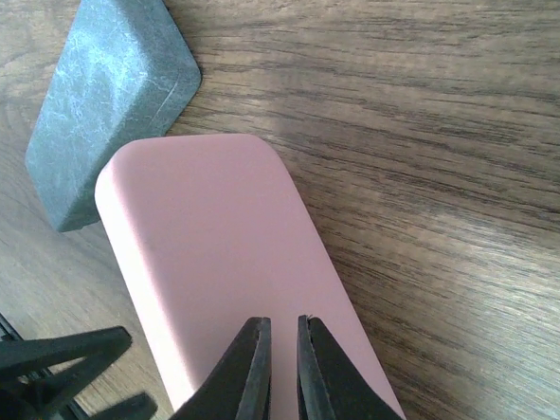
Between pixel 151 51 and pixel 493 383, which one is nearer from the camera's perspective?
pixel 493 383

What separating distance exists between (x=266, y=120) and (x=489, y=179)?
93mm

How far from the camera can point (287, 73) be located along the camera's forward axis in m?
0.155

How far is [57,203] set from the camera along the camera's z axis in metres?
0.238

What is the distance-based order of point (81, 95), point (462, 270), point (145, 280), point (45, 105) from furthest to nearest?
point (45, 105) > point (81, 95) > point (462, 270) > point (145, 280)

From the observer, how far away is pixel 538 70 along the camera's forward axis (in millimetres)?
104

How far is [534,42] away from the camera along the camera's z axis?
10.4 centimetres

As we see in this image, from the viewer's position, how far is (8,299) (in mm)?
466

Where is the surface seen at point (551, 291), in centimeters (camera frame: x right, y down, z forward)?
(8.2, 2.5, 11.2)

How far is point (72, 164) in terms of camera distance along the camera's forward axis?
0.215 metres

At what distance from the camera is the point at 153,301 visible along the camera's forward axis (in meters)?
0.091

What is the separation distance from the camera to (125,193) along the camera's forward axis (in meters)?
0.096

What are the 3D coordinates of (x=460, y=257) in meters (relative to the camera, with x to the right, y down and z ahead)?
(0.062, 0.016, 0.126)

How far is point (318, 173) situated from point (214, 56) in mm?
81

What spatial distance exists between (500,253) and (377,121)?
6.1cm

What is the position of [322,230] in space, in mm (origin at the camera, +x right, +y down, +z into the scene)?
(18, 9, 159)

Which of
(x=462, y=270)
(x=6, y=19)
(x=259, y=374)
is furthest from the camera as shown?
(x=6, y=19)

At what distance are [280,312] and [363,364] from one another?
3.2 cm

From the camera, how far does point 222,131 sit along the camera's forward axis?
0.606ft

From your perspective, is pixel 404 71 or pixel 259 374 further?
pixel 404 71

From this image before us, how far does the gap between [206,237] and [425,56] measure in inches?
3.64

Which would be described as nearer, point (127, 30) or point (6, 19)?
point (127, 30)
